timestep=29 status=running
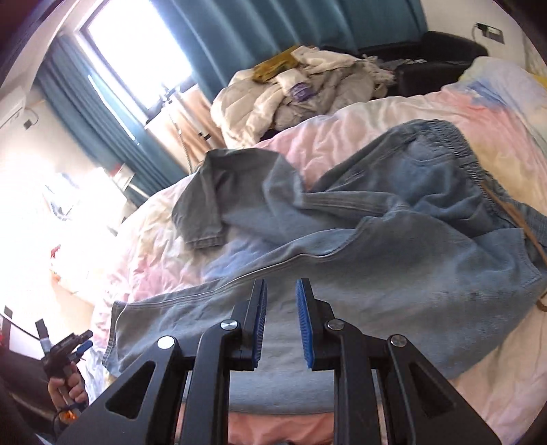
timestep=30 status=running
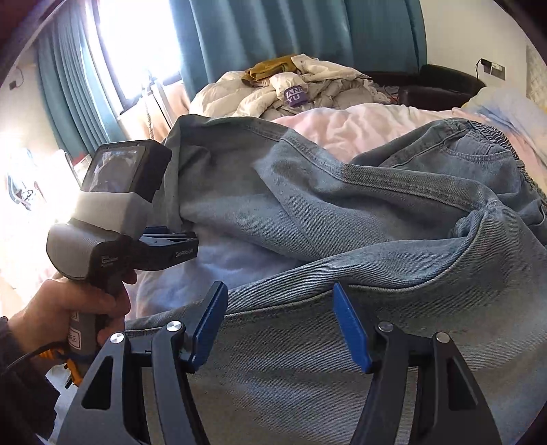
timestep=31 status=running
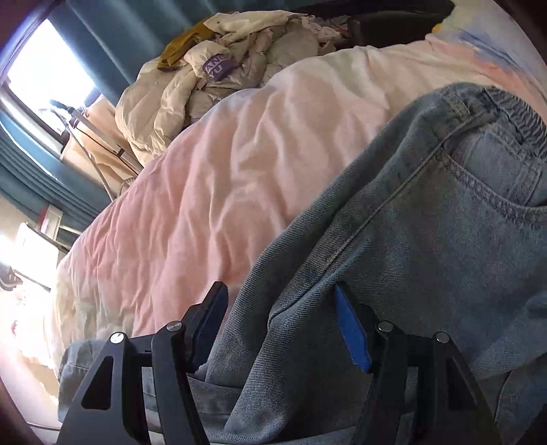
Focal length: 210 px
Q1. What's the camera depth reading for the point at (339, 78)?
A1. 19.6 centimetres

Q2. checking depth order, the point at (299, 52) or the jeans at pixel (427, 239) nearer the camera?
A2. the jeans at pixel (427, 239)

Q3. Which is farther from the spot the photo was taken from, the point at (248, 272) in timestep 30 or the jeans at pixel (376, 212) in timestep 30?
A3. the point at (248, 272) in timestep 30

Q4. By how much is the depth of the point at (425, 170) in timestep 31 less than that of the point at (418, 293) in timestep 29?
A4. 7.8 centimetres

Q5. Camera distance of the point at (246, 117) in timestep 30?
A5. 27.6 centimetres

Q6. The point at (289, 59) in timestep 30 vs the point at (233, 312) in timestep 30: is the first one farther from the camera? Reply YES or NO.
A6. YES

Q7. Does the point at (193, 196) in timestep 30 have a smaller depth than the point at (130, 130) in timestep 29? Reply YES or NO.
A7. YES

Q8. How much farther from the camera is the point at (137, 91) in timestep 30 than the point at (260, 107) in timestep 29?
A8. 19.0 centimetres

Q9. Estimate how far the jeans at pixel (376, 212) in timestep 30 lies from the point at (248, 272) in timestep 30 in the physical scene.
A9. 12.7 centimetres

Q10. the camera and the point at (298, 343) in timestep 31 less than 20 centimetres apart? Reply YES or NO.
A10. YES

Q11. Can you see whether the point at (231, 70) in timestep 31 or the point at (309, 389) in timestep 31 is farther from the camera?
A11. the point at (231, 70) in timestep 31

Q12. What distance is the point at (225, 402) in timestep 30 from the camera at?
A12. 11.0 centimetres

